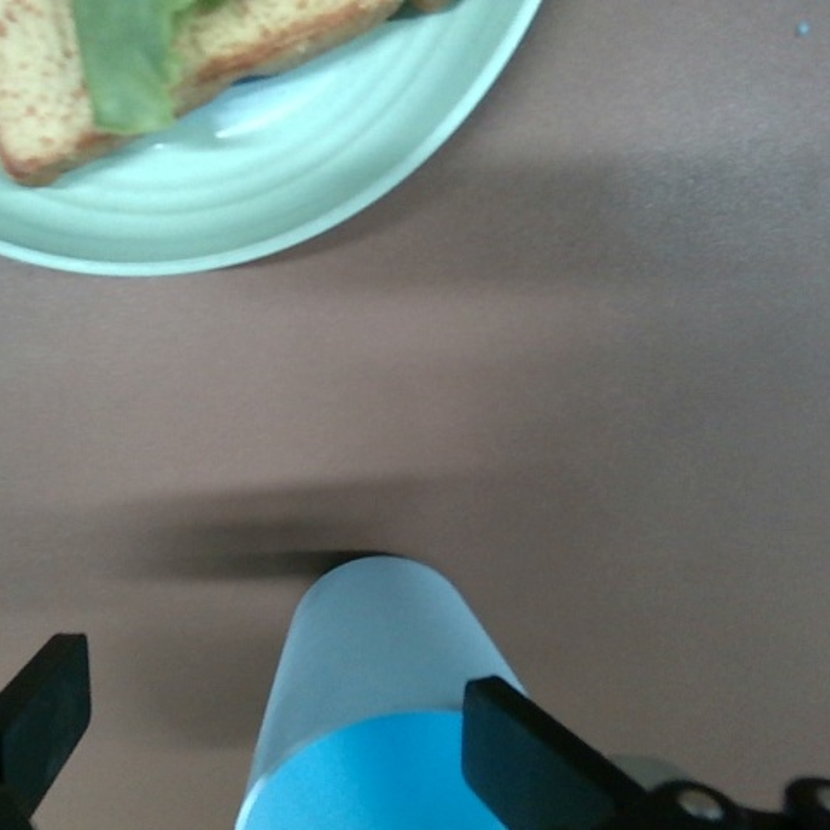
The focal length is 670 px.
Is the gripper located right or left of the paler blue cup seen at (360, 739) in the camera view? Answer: left
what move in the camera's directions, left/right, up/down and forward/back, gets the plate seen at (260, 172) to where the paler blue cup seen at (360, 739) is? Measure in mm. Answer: right: 23; down: 124; back: 42
